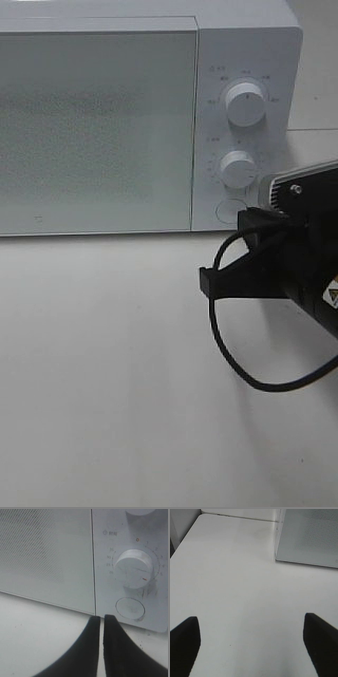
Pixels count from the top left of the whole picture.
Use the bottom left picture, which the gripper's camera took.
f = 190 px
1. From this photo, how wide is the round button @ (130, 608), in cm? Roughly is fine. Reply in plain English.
I'd put it at 4 centimetres.
